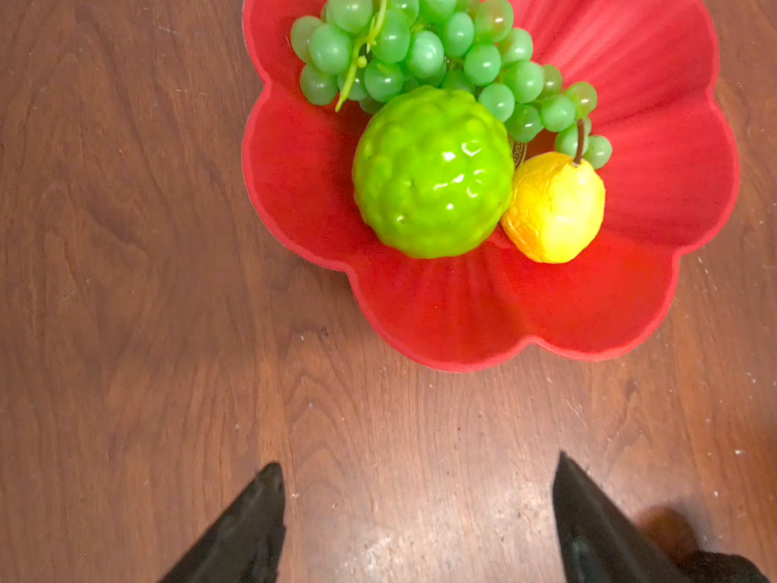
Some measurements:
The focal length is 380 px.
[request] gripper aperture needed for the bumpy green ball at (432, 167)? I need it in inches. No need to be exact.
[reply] Side to side, the width of the bumpy green ball at (432, 167) is about 3 in.
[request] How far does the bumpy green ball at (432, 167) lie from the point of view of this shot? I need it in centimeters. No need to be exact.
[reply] The bumpy green ball at (432, 167) sits 16 cm from the camera.
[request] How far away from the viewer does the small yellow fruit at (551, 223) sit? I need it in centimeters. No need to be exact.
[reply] In this image, the depth of the small yellow fruit at (551, 223) is roughly 19 cm.
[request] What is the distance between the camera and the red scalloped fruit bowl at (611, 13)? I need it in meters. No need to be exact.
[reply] The distance from the camera to the red scalloped fruit bowl at (611, 13) is 0.23 m.
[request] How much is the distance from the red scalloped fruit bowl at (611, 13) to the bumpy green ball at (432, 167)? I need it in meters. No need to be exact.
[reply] Measured point to point, the red scalloped fruit bowl at (611, 13) and the bumpy green ball at (432, 167) are 0.17 m apart.
